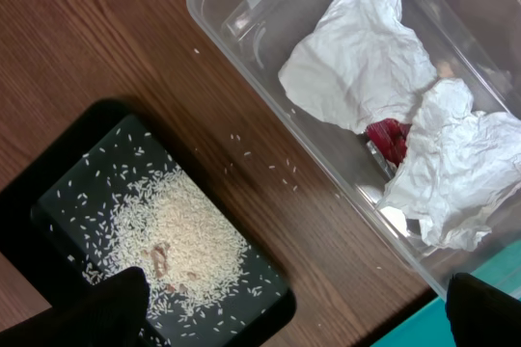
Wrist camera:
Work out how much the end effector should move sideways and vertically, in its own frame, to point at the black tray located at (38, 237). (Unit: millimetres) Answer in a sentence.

You'd move 278 mm left and 134 mm down.

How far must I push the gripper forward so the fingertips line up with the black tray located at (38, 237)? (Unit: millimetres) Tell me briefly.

196 mm in the pointing direction.

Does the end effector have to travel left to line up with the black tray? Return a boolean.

true

